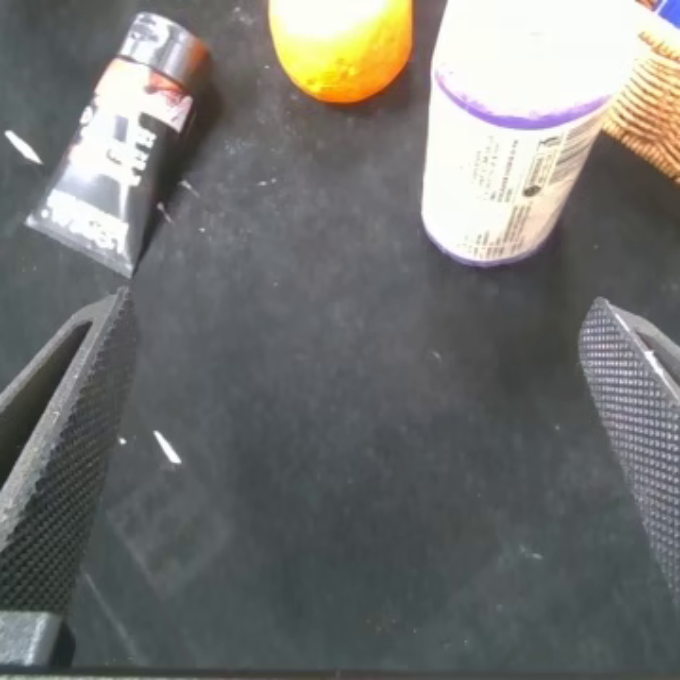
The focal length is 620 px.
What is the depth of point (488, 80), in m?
0.194
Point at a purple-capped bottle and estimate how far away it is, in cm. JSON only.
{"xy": [533, 55], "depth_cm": 19.3}
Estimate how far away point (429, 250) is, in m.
0.304
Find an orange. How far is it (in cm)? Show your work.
Position in the image: (344, 38)
Edges: (276, 51), (408, 51)
Size in pixels = 408 - 276 = 132 px
True size ≈ 6.6 cm
Distance from the camera = focal length × true size / size in pixels = 620 × 6.6 / 132 = 31.0 cm
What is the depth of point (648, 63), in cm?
26.0
